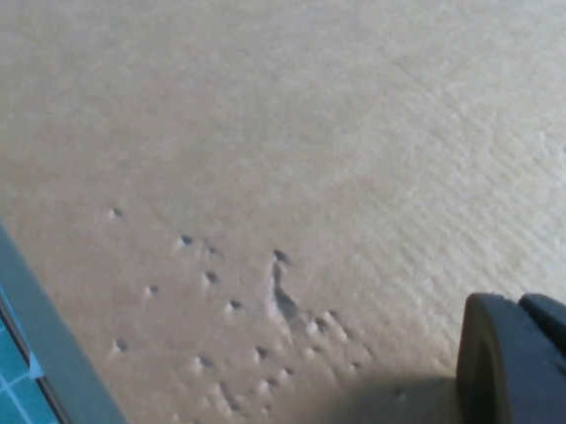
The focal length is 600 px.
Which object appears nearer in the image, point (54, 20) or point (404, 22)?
point (54, 20)

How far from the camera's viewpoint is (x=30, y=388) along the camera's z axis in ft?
1.29

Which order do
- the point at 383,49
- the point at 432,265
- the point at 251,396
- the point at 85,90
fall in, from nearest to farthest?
the point at 251,396
the point at 432,265
the point at 85,90
the point at 383,49

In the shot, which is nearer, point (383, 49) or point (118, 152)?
point (118, 152)

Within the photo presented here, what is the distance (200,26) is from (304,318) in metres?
0.10

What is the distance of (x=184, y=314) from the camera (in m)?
0.13

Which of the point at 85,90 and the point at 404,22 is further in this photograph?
the point at 404,22

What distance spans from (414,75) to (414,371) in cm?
9.7

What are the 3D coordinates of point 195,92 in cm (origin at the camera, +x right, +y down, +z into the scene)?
(-2.5, -3.4, 17.1)

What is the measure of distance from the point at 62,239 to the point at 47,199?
1.2 cm

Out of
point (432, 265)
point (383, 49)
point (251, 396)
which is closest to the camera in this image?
point (251, 396)

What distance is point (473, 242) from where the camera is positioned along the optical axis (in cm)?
15.0

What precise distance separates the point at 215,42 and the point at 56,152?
6.2 centimetres

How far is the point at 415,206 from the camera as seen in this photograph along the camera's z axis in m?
0.15

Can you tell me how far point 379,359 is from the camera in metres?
0.13

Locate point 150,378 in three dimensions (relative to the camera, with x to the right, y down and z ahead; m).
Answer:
(-0.027, 0.033, 0.120)

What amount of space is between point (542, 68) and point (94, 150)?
14.2 centimetres

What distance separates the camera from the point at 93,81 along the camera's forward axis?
16.8 cm

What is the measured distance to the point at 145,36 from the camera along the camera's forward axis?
18.2 centimetres

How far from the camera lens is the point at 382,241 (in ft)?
0.48

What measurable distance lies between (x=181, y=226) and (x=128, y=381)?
39 millimetres

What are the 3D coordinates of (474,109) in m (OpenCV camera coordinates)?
(0.057, -0.031, 0.180)

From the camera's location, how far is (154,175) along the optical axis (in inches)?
5.94
